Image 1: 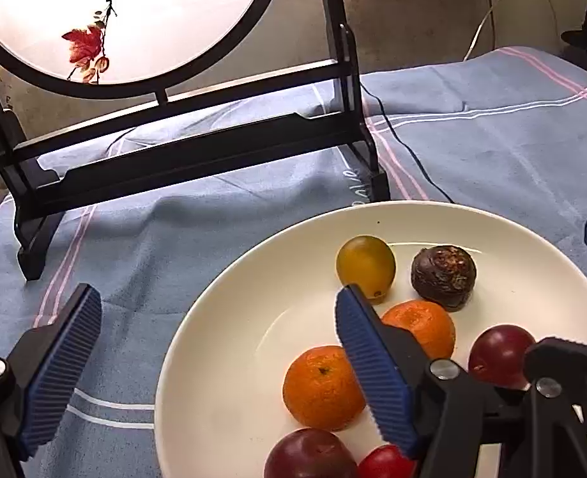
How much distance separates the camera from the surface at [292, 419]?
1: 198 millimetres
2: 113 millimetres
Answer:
1
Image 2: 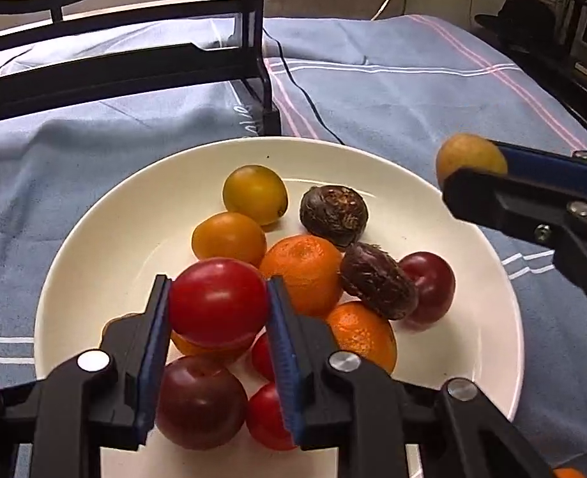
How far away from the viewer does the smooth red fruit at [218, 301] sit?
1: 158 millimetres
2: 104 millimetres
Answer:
2
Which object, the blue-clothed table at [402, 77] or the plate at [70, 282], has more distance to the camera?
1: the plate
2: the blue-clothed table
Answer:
2
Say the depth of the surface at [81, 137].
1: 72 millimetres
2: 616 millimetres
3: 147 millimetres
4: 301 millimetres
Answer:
4
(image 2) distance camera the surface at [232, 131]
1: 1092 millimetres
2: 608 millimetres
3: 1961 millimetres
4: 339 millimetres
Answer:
4
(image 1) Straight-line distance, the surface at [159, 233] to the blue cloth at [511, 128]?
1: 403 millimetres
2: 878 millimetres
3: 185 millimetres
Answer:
1
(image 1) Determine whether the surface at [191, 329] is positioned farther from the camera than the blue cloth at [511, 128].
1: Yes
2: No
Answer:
2
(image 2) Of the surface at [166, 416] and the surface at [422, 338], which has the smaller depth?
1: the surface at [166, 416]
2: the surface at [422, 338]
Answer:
1
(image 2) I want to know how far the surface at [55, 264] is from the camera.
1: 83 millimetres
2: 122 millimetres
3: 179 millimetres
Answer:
3
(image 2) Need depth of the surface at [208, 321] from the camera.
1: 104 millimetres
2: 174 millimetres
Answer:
1
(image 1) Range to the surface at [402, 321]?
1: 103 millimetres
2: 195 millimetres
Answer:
2
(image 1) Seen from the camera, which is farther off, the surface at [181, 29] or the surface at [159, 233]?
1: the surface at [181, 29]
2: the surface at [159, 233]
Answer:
2
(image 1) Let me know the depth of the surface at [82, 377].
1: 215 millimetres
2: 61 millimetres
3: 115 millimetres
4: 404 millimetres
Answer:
1
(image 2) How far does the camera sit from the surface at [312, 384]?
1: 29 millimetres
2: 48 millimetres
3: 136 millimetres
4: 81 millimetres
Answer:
4
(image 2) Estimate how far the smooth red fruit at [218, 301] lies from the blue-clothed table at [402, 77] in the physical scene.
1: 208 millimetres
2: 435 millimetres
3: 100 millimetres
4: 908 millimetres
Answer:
2
